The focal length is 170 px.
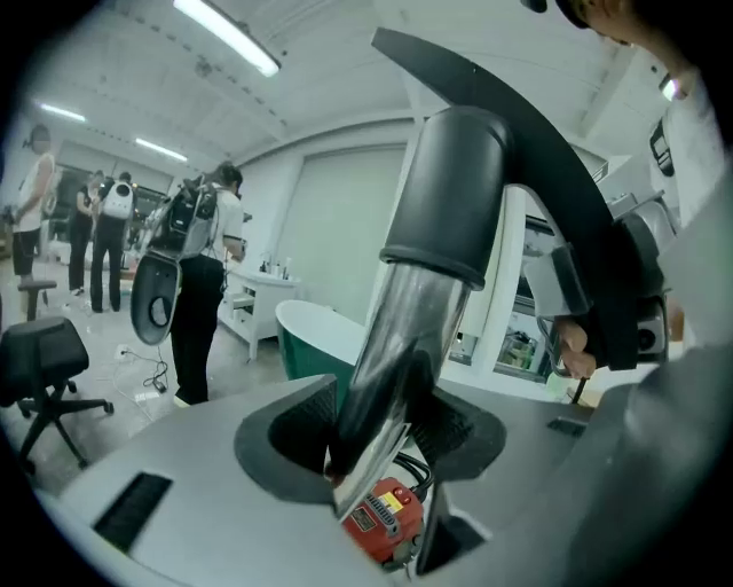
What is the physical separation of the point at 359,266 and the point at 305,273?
68.9 cm

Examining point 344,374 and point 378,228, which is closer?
point 344,374

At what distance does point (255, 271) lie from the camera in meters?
1.842

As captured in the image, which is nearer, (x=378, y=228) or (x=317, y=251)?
(x=378, y=228)

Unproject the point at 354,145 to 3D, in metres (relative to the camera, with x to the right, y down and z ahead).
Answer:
(-0.187, -1.831, 1.805)

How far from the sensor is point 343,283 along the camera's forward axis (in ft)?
5.826

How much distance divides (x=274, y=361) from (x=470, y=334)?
1777 millimetres

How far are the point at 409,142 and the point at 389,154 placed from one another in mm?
326

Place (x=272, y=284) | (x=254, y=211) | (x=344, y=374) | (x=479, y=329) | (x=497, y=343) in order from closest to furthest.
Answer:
(x=344, y=374) → (x=497, y=343) → (x=479, y=329) → (x=272, y=284) → (x=254, y=211)

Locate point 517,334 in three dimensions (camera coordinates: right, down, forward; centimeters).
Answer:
(133.5, 39.9, 126.2)

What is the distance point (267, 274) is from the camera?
176.7 cm

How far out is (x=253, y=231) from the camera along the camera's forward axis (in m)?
2.164

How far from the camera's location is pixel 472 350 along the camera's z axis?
1393 millimetres

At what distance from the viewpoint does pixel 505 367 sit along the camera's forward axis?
4.040ft

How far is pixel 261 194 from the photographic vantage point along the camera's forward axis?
86.66 inches

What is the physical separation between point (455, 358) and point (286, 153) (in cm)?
346.7

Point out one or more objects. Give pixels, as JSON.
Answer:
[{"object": "black collar", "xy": [452, 194]}, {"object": "chrome wand", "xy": [401, 334]}]

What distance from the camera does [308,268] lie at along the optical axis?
1944 millimetres
